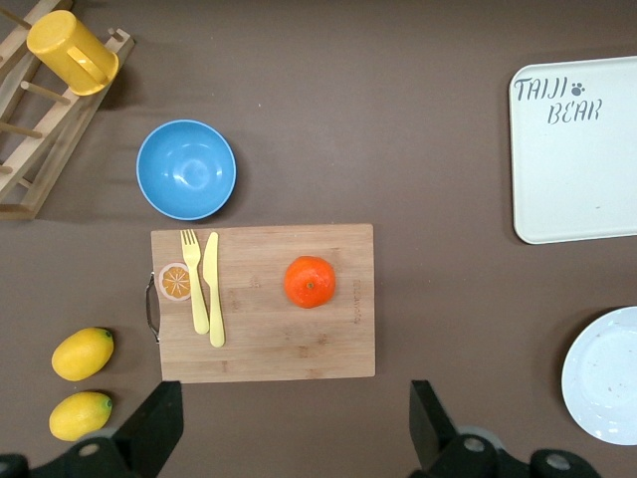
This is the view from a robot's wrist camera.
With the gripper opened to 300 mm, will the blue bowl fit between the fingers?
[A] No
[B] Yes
[B]
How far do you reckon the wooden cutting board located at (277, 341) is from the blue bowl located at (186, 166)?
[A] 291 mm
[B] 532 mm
[A]
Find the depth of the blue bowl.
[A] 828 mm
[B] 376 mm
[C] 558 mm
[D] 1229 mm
[C]
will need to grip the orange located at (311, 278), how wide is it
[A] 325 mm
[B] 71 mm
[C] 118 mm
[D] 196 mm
[B]
